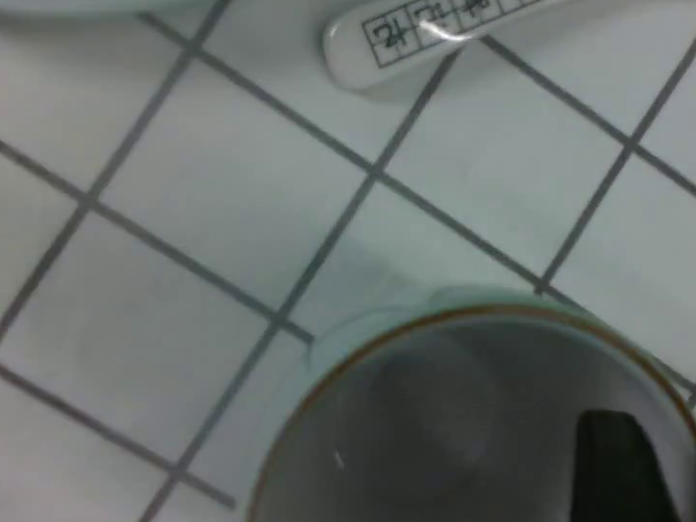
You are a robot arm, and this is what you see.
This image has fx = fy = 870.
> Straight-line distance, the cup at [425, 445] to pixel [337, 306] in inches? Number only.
1.5
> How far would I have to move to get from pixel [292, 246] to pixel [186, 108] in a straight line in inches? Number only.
1.5
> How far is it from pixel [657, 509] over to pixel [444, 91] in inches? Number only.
5.2
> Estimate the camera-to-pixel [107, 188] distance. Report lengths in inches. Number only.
7.8
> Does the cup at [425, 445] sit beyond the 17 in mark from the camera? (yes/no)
No
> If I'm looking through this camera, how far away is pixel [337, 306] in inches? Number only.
8.0
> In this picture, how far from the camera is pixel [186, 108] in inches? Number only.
7.9
